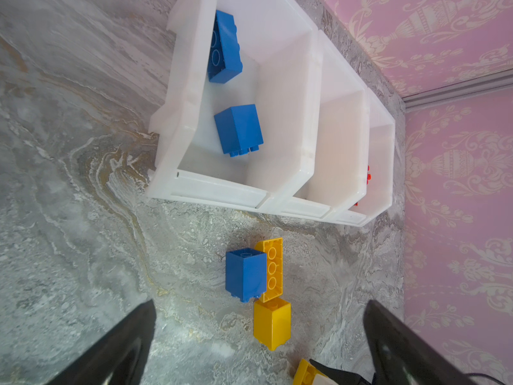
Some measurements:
1. With y measured downward from the top of the image, whose center has the lower y number, the yellow lego at pixel (271, 312) or the blue brick at pixel (224, 68)?
A: the blue brick
B: the yellow lego
A
2. If the photo is rotated 90 degrees clockwise, which ends up farther left: the blue brick at pixel (224, 68) or the yellow lego at pixel (271, 312)?
A: the yellow lego
B: the blue brick
A
